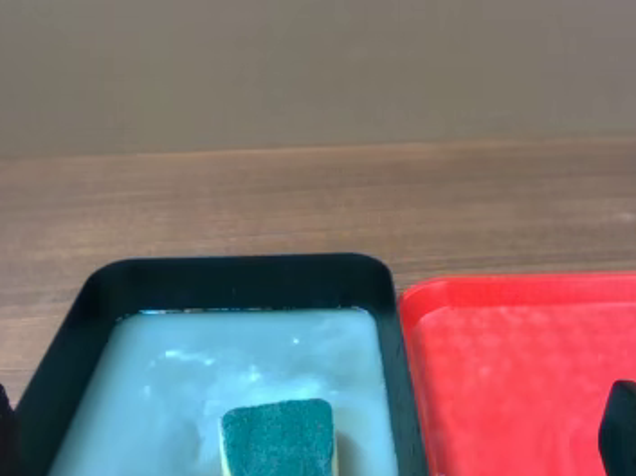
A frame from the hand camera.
[INFO] the green-yellow sponge lateral offset: Left: 1.2 cm.
[INFO] gripper advance to level with the green-yellow sponge: 10.7 cm.
